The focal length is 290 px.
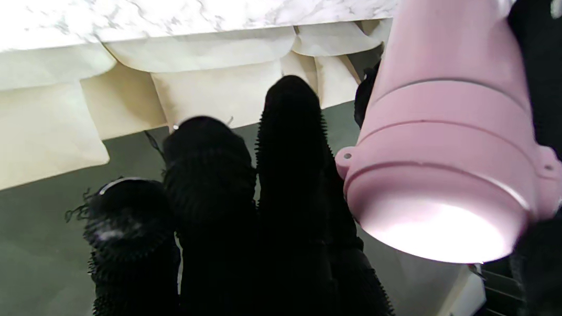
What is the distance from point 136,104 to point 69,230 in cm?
24.6

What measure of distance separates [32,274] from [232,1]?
1.648 feet

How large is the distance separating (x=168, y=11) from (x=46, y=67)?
0.255 m

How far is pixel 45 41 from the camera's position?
35.3cm

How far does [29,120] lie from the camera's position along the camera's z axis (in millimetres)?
451

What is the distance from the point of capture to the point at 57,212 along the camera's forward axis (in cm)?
46.4

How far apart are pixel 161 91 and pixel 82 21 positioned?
0.839 feet

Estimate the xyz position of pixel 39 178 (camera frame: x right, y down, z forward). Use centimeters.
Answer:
(-37.9, 3.3, 45.2)

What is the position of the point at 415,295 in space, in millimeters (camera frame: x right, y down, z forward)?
(472, 481, 1002)

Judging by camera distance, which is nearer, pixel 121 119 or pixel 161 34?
pixel 161 34

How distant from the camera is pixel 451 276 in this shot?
1191mm

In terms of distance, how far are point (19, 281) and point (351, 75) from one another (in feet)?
2.914

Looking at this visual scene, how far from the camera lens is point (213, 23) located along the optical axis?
446mm

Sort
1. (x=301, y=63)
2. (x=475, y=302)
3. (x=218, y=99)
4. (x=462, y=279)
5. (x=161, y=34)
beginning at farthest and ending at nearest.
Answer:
(x=475, y=302), (x=462, y=279), (x=301, y=63), (x=218, y=99), (x=161, y=34)

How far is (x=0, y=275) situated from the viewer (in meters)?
0.416

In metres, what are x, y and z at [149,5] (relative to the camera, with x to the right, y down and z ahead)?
(-0.156, -0.182, 0.339)

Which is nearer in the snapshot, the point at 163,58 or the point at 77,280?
the point at 77,280

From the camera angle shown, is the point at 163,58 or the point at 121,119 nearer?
the point at 121,119

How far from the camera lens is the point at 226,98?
667 mm

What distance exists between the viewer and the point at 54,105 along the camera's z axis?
47.2 cm

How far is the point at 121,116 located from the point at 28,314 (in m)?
0.340

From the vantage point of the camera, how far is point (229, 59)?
0.656 m

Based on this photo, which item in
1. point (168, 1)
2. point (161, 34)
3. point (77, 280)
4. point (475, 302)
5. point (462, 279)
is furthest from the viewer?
point (475, 302)
